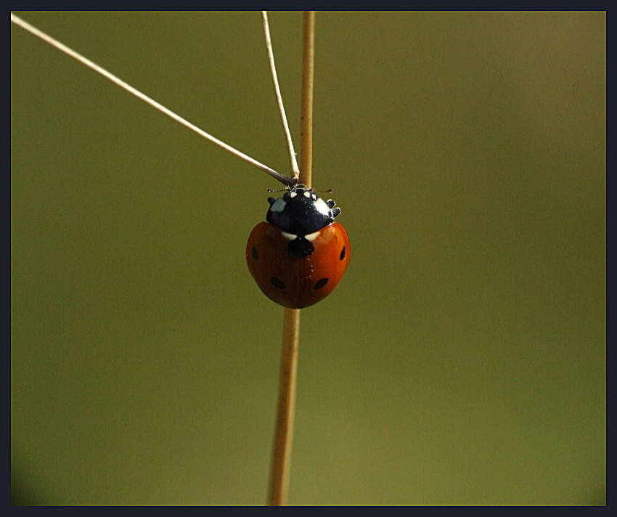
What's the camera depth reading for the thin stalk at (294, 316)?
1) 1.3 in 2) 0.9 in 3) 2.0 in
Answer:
3) 2.0 in
